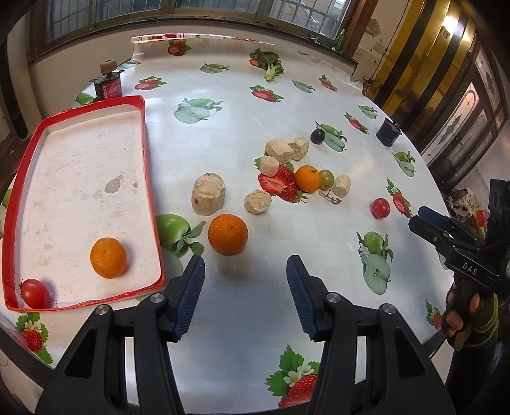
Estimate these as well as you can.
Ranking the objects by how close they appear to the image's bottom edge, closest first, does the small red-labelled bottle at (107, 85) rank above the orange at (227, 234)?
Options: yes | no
no
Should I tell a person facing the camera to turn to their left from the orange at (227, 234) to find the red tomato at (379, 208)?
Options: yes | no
yes
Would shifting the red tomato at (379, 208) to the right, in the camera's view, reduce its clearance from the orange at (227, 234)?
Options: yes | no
no
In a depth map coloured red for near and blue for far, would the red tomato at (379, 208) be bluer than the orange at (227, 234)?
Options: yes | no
yes
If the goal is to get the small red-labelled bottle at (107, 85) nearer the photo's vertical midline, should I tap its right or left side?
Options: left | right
left
